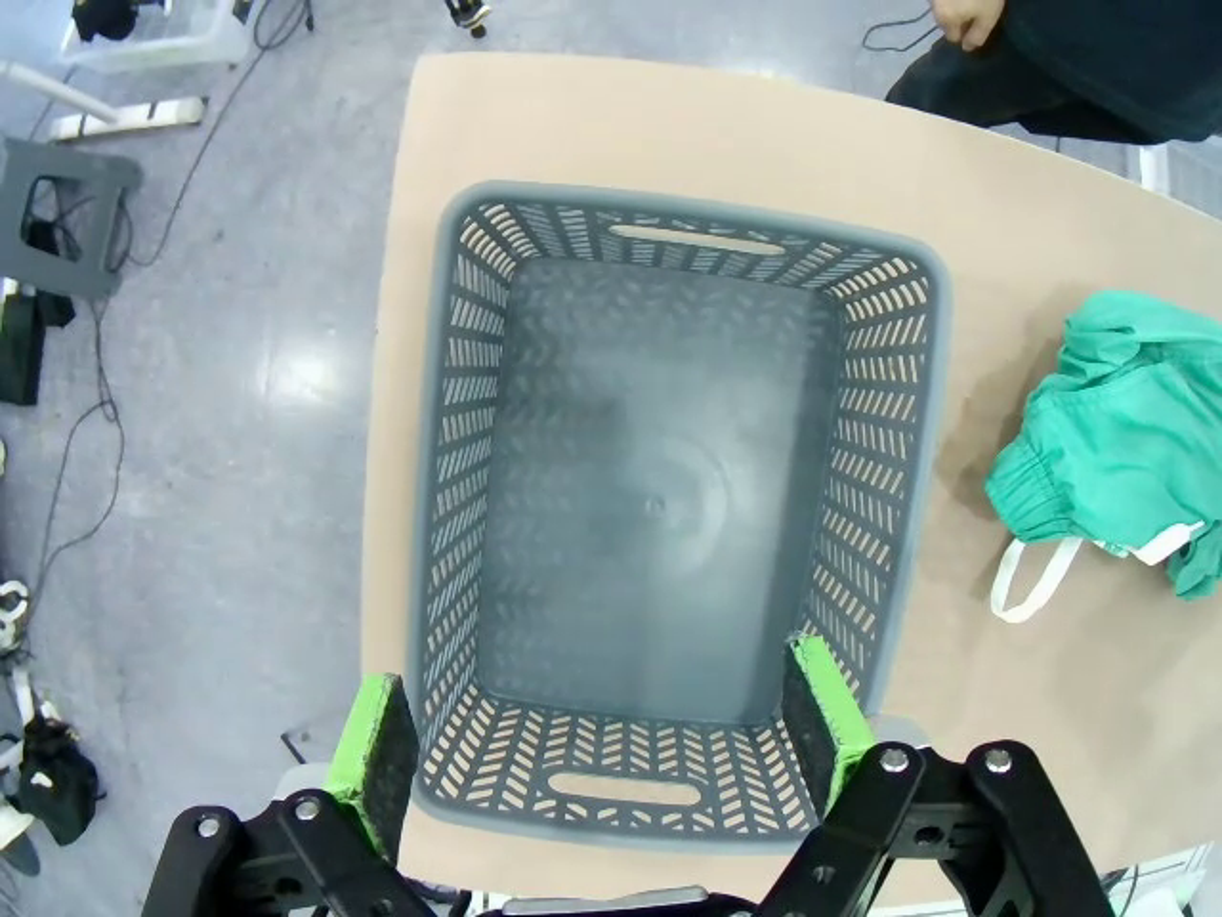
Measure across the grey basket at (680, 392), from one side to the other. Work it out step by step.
True span ≈ 21.9 cm
Edges: (421, 497), (911, 545)
Span in pixels = √((911 − 421)² + (545 − 497)²) = 492 px
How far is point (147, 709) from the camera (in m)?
1.413
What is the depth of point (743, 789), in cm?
35.7
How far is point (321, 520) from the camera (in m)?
1.323
